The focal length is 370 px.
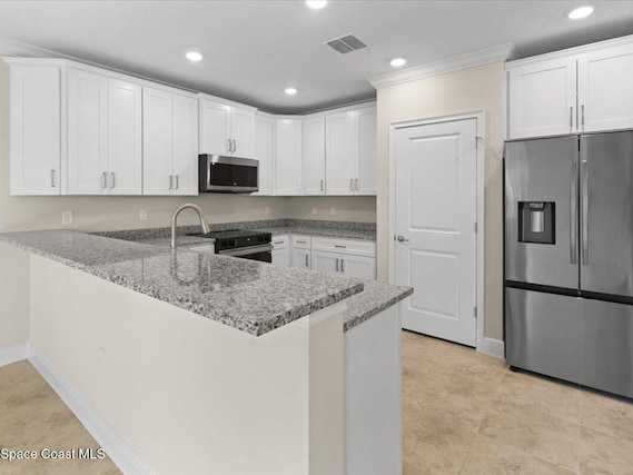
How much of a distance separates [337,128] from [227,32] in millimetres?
2071

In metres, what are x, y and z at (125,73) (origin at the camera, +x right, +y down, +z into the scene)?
(-1.83, -1.57, 3.50)

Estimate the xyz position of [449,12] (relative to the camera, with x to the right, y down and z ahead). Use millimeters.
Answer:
(903, -1522, 2514)

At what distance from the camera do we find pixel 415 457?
1.92 metres

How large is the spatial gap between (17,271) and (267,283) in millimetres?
3043

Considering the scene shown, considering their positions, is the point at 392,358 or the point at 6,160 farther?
the point at 6,160

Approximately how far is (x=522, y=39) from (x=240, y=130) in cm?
288

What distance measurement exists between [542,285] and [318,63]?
264cm

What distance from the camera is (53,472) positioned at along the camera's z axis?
70.8 inches

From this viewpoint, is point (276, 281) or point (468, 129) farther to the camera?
point (468, 129)

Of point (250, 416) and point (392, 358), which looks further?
point (392, 358)

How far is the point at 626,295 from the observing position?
8.04 ft

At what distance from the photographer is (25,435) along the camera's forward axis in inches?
81.3

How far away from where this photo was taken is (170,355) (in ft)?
4.99

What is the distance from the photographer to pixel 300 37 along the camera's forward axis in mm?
2844

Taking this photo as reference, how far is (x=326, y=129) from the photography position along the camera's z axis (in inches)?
185

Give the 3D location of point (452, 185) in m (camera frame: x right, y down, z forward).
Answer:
(1.23, -0.48, 3.38)

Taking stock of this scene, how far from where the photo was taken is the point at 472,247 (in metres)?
3.29

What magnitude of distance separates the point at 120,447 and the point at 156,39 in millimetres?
2794

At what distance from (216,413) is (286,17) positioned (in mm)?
2475

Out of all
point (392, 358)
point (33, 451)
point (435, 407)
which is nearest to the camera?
point (392, 358)

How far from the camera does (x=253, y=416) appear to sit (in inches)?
46.0

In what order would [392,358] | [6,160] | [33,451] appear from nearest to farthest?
[392,358] < [33,451] < [6,160]
